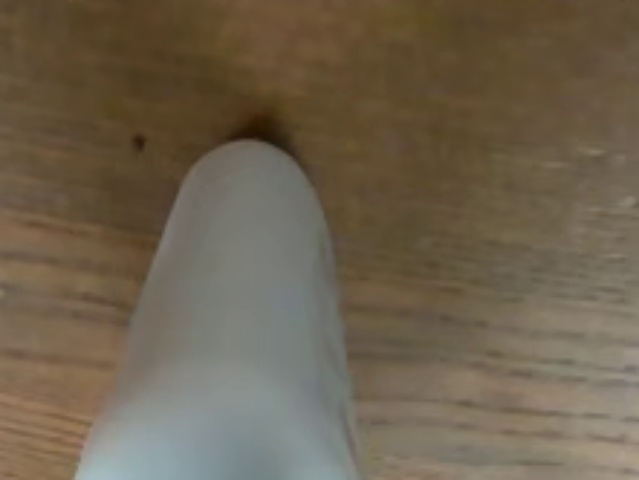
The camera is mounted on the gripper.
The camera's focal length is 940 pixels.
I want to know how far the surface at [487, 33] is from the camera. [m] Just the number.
0.163
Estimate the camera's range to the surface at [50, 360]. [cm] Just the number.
18.3
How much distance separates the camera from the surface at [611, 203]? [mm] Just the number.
174
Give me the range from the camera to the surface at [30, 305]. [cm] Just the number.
17.9
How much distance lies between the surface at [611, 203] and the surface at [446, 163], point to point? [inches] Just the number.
1.2
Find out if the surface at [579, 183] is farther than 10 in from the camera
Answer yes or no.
no
